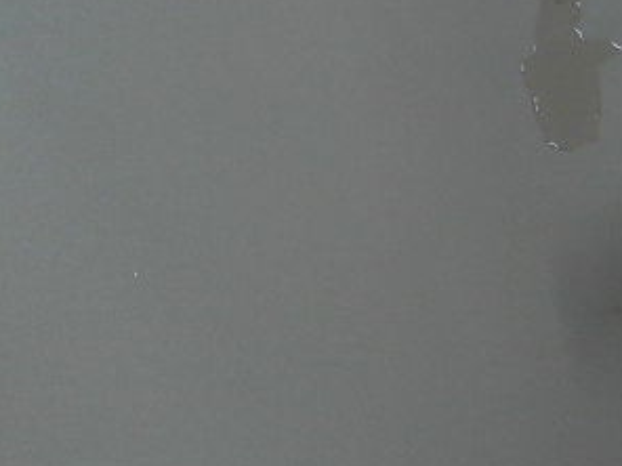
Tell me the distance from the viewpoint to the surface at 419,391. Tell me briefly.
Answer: The camera is separated from the surface at 419,391 by 18.3 inches.
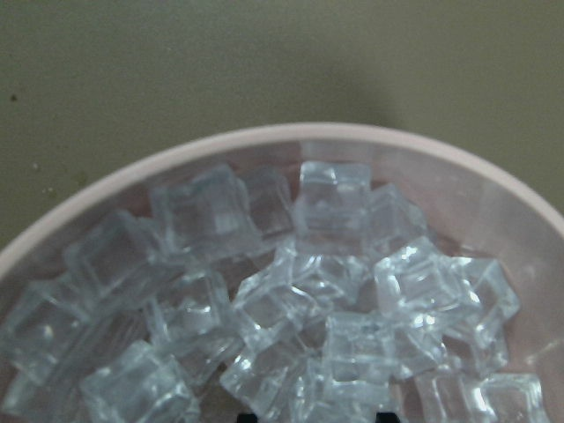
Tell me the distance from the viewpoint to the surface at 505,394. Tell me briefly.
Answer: The camera is separated from the surface at 505,394 by 5.9 inches.
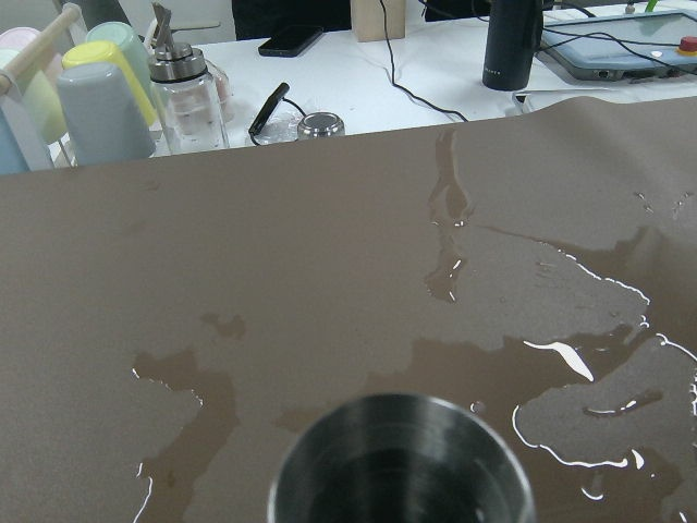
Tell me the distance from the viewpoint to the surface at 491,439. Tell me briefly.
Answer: The camera is separated from the surface at 491,439 by 3.9 inches.
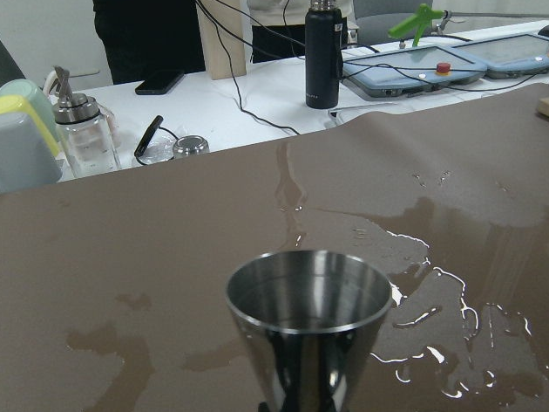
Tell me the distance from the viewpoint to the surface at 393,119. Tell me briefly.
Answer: The camera is separated from the surface at 393,119 by 21.0 inches.
